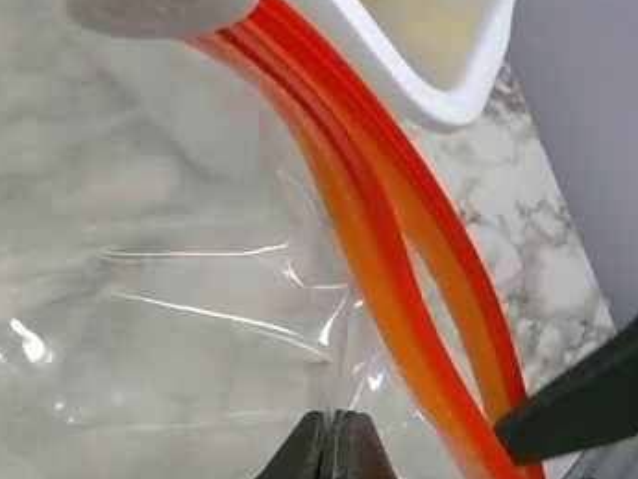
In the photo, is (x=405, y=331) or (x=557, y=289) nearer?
(x=405, y=331)

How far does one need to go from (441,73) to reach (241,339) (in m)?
0.160

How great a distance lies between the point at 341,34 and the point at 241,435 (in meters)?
0.194

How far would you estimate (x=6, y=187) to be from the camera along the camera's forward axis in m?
0.342

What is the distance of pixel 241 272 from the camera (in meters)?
0.418

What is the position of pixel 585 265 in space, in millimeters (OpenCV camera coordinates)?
(240, 24, 710)

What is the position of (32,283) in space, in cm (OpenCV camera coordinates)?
(-11.7, 1.9, 33.5)

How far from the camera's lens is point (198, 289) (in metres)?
0.395

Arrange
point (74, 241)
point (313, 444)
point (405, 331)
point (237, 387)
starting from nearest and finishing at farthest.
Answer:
point (313, 444) < point (405, 331) < point (74, 241) < point (237, 387)

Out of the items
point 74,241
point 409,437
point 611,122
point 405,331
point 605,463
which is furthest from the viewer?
point 611,122

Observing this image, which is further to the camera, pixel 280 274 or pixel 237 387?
pixel 280 274

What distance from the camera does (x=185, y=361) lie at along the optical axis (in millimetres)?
375

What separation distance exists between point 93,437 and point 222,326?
0.090 metres

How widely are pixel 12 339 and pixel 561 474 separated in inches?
16.58

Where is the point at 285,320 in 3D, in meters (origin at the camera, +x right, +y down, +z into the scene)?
(-0.017, 0.044, 0.428)

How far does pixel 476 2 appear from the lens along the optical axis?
41.4 cm

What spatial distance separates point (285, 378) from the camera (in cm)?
41.5

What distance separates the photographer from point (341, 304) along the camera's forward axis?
463 mm

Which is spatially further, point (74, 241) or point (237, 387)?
point (237, 387)

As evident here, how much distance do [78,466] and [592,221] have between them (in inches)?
22.49

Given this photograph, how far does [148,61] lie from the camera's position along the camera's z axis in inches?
16.49

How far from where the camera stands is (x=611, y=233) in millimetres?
746

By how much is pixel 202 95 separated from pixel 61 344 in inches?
6.36
